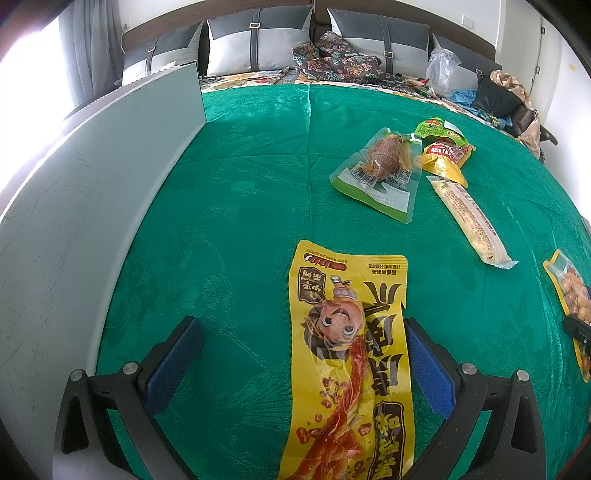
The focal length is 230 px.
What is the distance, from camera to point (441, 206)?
16.9cm

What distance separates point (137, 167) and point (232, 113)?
8.25 inches

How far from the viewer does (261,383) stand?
0.10 meters

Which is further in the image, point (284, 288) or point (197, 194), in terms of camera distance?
point (197, 194)

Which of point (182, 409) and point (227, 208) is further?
point (227, 208)

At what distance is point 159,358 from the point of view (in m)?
0.07

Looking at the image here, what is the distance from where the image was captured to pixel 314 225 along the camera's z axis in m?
0.15

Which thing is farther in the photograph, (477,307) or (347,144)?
(347,144)

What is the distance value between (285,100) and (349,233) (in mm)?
305

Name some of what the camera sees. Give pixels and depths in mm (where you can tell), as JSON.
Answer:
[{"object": "pale grey panel", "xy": [85, 207]}, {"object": "clear green-edged meat pouch", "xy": [381, 174]}, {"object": "crumpled yellow-and-red snack bag", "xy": [445, 159], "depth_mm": 187}, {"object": "green patterned bedspread", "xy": [240, 177], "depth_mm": 187}, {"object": "long yellow cartoon-printed snack pouch", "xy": [351, 355], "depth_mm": 94}, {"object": "long pale wrapped bar", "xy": [471, 220], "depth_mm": 143}]

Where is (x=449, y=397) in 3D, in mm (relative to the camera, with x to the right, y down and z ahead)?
(52, 49, 54)

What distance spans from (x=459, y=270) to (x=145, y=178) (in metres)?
0.26

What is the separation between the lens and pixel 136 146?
13.7cm

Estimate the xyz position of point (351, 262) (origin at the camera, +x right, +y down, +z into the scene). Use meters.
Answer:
(0.032, 0.005, 0.134)

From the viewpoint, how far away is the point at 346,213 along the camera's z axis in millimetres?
161

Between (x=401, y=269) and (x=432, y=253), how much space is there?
0.116ft

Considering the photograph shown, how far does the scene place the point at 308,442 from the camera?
2.80 inches

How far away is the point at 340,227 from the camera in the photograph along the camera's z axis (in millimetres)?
153
